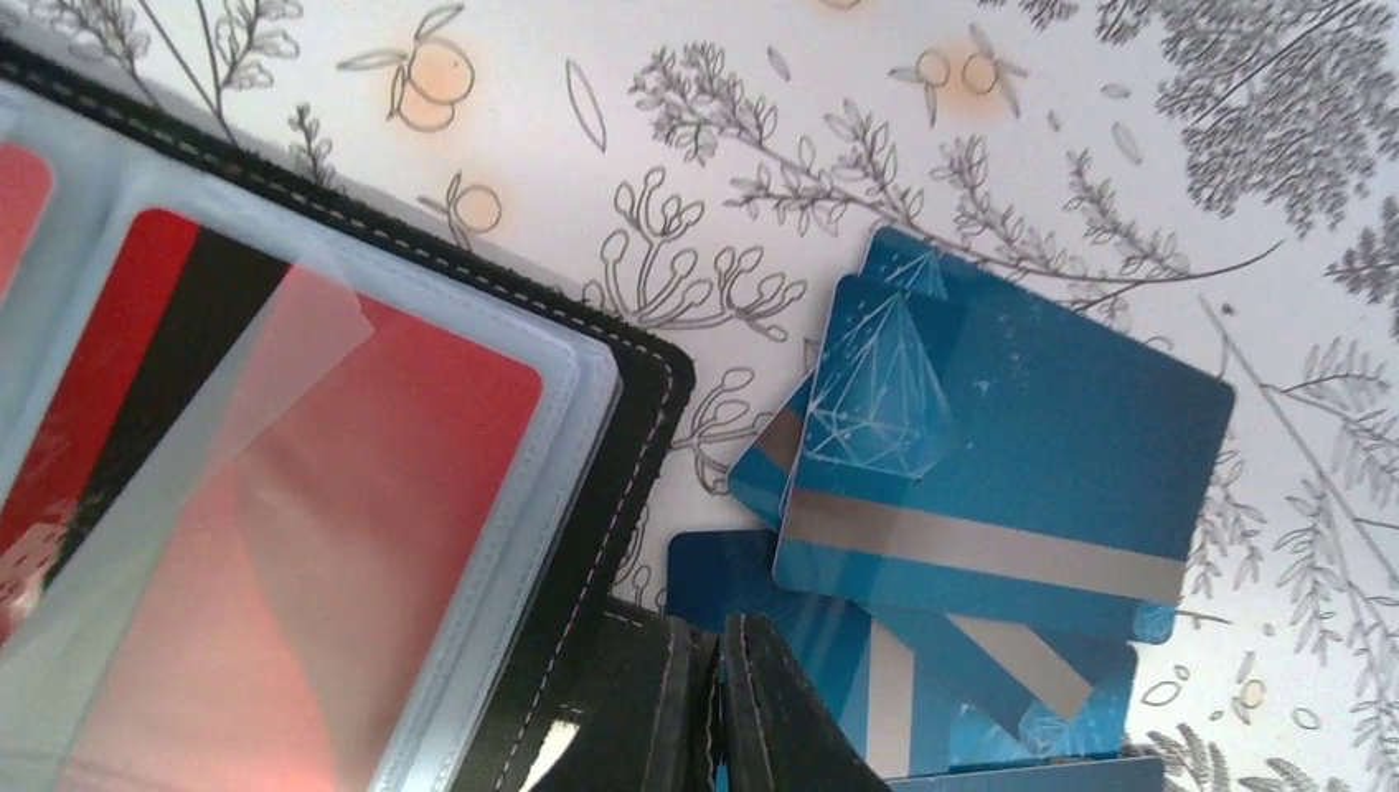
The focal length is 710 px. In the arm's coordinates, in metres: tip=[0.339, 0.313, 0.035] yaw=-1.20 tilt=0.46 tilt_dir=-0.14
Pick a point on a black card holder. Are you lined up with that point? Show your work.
Black card holder: at (561, 622)
Where the gripper would land: (686, 601)
Gap right in the image: about -0.020 m
Gap up in the image: about 0.000 m
Image right, in the arm's axes = (cos(yaw), sin(yaw)) = (cos(-1.20), sin(-1.20)) = (0.362, -0.932)
Image up, in the arm's axes = (-sin(yaw), cos(yaw)) = (0.932, 0.362)
Move = gap right * image right + gap up * image up = -0.020 * (0.362, -0.932) + 0.000 * (0.932, 0.362) = (-0.007, 0.019) m
Goal = tip + move = (0.339, 0.313) + (-0.007, 0.019) = (0.332, 0.332) m
Length of the move = sqrt((-0.007)^2 + 0.019^2) = 0.02025 m
Lined up (within 0.02 m)? 0.02025 >= 0.02, so no
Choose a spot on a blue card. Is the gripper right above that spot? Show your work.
Blue card: at (1031, 532)
Where the gripper would land: (686, 601)
Gap right in the image: about 0.064 m
Gap up in the image: about 0.008 m
Image right, in the arm's axes = (cos(yaw), sin(yaw)) = (cos(-1.20), sin(-1.20)) = (0.362, -0.932)
Image up, in the arm's axes = (-sin(yaw), cos(yaw)) = (0.932, 0.362)
Move = gap right * image right + gap up * image up = 0.064 * (0.362, -0.932) + 0.008 * (0.932, 0.362) = (0.031, -0.057) m
Goal = tip + move = (0.339, 0.313) + (0.031, -0.057) = (0.370, 0.256) m
Length of the move = sqrt(0.031^2 + (-0.057)^2) = 0.065 m
Lined up (within 0.02 m)? 0.065 >= 0.02, so no
